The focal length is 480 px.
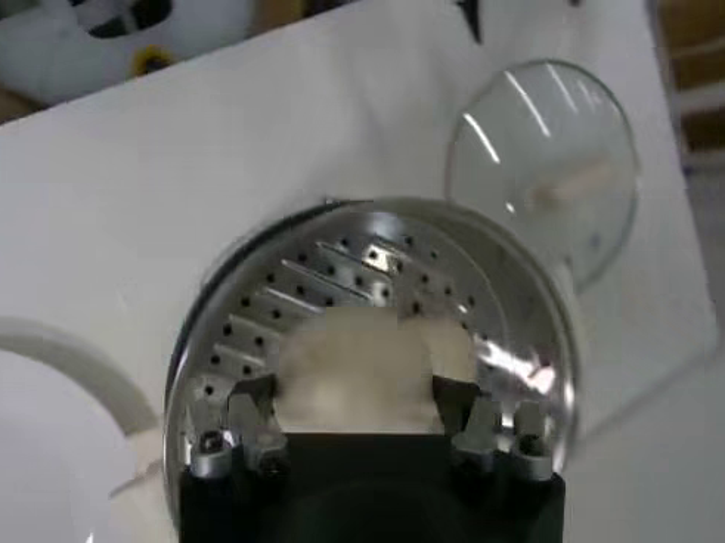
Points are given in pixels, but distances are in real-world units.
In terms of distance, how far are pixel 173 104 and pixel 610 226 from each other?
21.39 inches

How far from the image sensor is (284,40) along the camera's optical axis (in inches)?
18.80

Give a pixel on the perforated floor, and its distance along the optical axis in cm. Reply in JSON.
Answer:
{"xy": [328, 279], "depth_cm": 36.2}

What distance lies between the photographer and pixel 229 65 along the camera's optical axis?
18.13 inches

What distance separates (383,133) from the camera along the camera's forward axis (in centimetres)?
52.1

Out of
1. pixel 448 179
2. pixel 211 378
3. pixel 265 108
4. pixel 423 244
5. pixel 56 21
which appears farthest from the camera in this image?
pixel 56 21

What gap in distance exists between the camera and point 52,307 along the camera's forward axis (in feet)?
1.378

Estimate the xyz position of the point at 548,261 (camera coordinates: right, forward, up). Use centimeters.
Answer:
(22.9, 61.1, 1.2)

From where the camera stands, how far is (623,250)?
2.149ft

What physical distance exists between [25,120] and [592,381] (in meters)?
0.709

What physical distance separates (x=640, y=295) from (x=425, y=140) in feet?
1.238

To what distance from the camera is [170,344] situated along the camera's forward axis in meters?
0.459

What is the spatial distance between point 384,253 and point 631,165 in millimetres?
441

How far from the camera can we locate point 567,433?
36.5 cm

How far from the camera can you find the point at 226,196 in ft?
1.533

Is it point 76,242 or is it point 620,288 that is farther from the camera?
point 620,288

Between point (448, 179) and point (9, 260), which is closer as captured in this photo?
point (9, 260)

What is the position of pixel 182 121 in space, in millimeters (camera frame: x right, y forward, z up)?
(-171, 449, 142)
